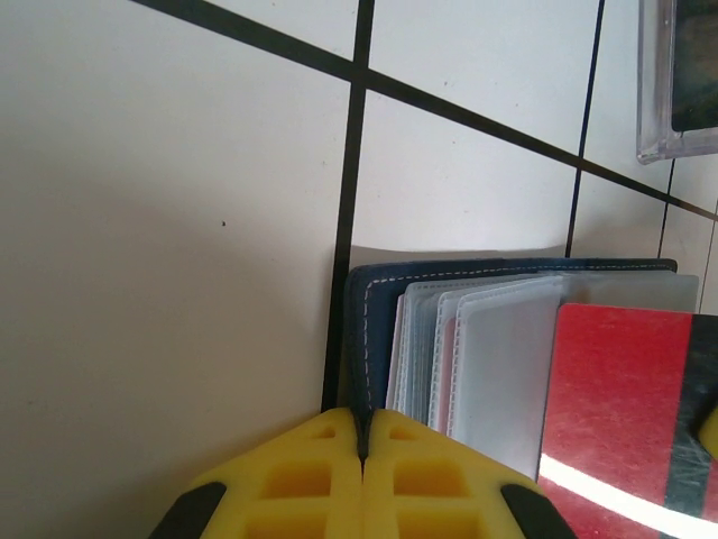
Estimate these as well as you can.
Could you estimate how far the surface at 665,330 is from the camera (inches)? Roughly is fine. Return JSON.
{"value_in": 5}
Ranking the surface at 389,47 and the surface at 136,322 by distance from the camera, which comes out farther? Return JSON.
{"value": "surface at 389,47"}
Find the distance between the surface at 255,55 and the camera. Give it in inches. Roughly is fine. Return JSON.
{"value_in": 3}
